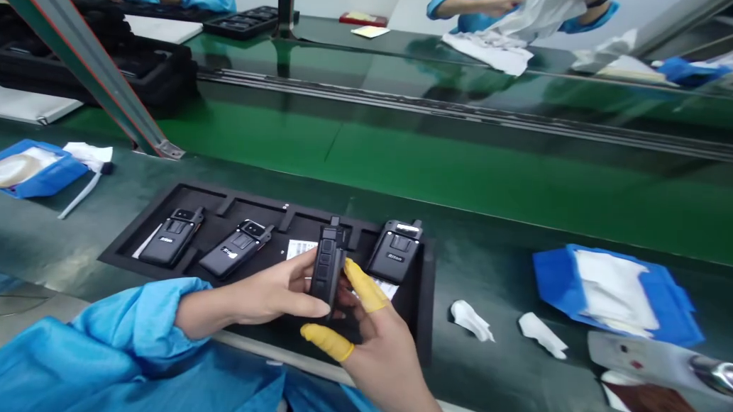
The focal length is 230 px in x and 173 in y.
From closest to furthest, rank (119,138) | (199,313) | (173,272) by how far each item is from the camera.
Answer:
(199,313) → (173,272) → (119,138)

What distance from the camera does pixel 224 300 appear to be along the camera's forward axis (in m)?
0.196

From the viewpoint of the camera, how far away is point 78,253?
256 millimetres

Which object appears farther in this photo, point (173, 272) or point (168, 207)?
point (168, 207)

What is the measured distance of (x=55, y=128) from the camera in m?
0.325

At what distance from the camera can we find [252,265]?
0.330 m

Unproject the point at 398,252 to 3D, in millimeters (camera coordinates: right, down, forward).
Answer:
(42, 90, 390)

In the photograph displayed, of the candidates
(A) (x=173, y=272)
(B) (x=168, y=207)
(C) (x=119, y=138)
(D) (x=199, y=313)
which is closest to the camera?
(D) (x=199, y=313)

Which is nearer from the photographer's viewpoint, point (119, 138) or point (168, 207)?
point (168, 207)

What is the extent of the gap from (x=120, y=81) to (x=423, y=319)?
2.095ft

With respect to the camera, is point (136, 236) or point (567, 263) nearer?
point (136, 236)

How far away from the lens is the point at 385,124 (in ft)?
4.956

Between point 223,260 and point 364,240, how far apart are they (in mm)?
231

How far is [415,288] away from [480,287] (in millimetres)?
117

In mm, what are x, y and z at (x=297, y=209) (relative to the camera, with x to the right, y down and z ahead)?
(-119, 8, 393)

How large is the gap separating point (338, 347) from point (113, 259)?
35.3cm

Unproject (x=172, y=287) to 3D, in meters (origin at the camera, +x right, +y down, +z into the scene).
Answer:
(-0.199, 0.118, 0.197)

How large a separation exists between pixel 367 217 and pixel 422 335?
0.750ft

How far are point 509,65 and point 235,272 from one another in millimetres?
1311

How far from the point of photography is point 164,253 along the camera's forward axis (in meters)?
0.277

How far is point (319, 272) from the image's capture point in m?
0.223

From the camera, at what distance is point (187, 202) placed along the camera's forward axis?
0.348 meters

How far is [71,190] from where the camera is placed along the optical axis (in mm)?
288
